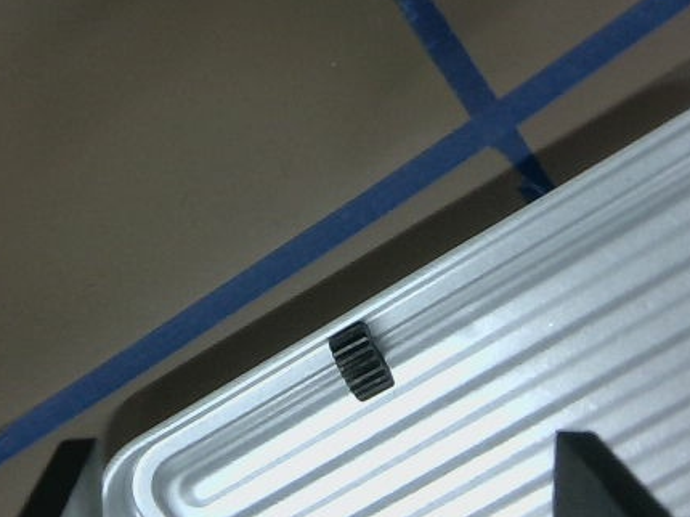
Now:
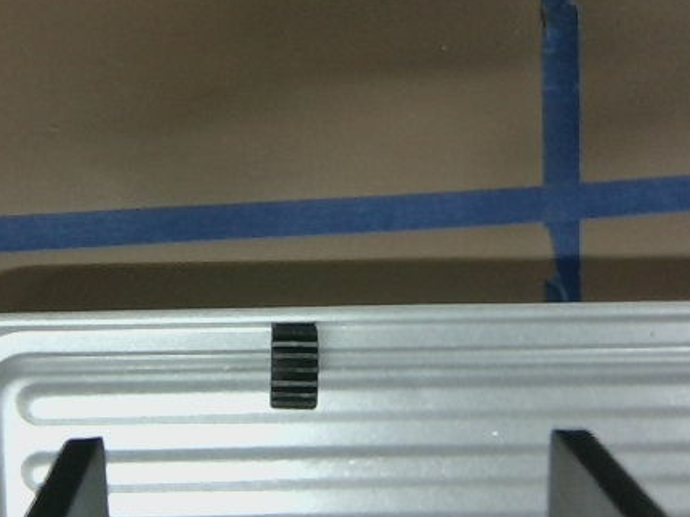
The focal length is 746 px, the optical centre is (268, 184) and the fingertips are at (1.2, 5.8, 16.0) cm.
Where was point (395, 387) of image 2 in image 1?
[452, 332]
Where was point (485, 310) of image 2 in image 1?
[485, 236]
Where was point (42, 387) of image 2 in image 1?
[194, 476]
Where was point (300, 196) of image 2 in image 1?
[296, 232]
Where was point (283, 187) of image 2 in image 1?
[279, 233]
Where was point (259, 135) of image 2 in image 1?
[239, 206]
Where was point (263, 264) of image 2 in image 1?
[299, 297]
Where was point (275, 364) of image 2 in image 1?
[343, 369]
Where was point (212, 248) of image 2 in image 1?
[255, 306]
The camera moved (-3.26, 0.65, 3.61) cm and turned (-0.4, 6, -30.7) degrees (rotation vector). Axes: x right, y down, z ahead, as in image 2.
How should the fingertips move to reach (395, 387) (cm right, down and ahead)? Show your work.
In image 1: (452, 332)
Lens distortion: small
Without the rotation = (452, 332) rotated by (0.4, -6, 30.7) degrees = (277, 377)
Parallax in x = 277 − 395 = -118 px
Pixels from centre = 277 − 268 = 9 px
Depth = (focal length × move right − pixels from centre × move ahead) / parallax = (746 × (-3.26) − 9 × 3.61) / (-118) = (-2431.96 − 32.49) / (-118) = -2464.45 / (-118) = 20.9 cm
Right of the camera = (x − centre x) × depth / focal length = (395 − 268) × 20.9 / 746 = 3.6 cm
Down from the camera = (y − centre y) × depth / focal length = (387 − 184) × 20.9 / 746 = 5.7 cm
From the fingertips = (right, down, depth) − fingertips = (3.6, 5.7, 20.9) − (1.2, 5.8, 16.0) = (2.4, -0.1, 4.9) cm
Between the fingers? no
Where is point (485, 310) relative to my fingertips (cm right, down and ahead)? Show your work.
In image 1: (485, 236)
Lens distortion: small
Without the rotation = (485, 236) rotated by (0.4, -6, 30.7) degrees = (352, 311)
Parallax in x = 352 − 485 = -133 px
Pixels from centre = 352 − 268 = 84 px
Depth = (focal length × move right − pixels from centre × move ahead) / parallax = (746 × (-3.26) − 84 × 3.61) / (-133) = (-2431.96 − 303.24) / (-133) = -2735.2 / (-133) = 20.6 cm
Right of the camera = (x − centre x) × depth / focal length = (485 − 268) × 20.6 / 746 = 6.0 cm
Down from the camera = (y − centre y) × depth / focal length = (310 − 184) × 20.6 / 746 = 3.5 cm
From the fingertips = (right, down, depth) − fingertips = (6.0, 3.5, 20.6) − (1.2, 5.8, 16.0) = (4.8, -2.3, 4.6) cm
Between the fingers? no
